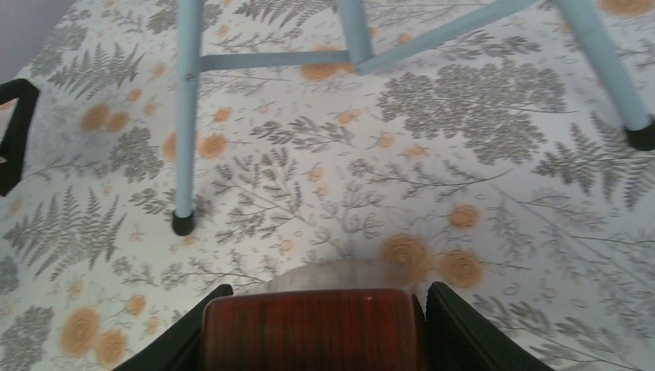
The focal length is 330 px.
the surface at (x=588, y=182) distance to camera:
24 cm.
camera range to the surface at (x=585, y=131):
25 cm.
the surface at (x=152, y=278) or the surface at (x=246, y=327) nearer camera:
The surface at (x=246, y=327).
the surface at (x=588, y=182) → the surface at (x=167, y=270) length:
35 cm.
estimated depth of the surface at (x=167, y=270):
30 cm.
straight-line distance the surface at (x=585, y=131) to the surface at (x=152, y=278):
38 cm.
